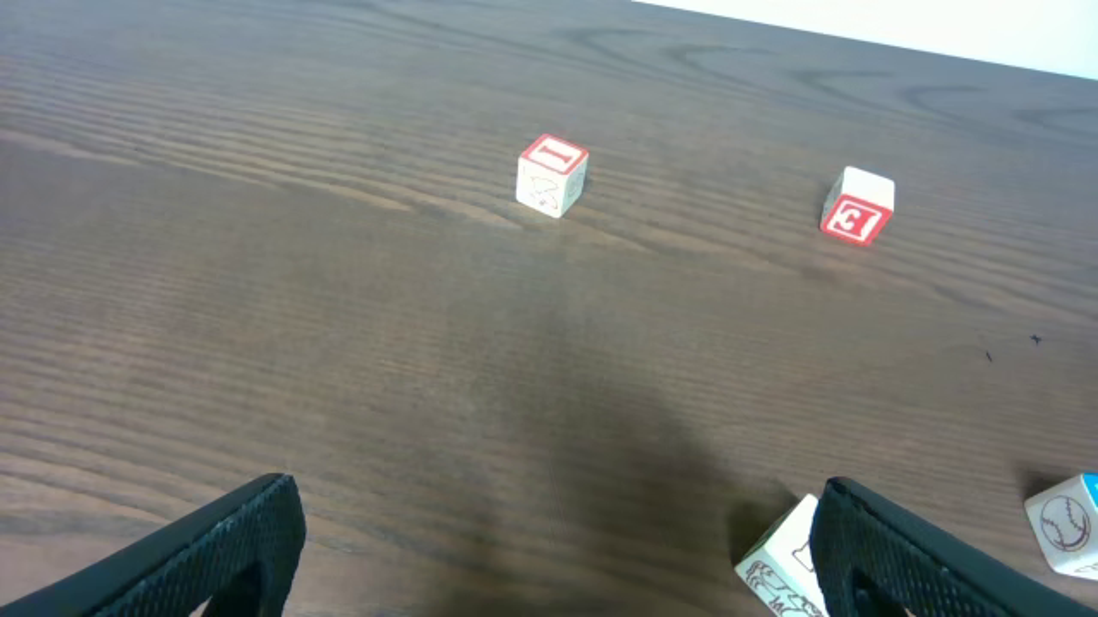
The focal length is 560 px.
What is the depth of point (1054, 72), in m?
0.533
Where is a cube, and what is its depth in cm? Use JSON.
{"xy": [555, 160], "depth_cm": 30.4}
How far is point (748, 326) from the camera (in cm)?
28.3
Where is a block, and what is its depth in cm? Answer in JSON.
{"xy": [1061, 508], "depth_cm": 22.0}
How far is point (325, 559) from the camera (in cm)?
19.3
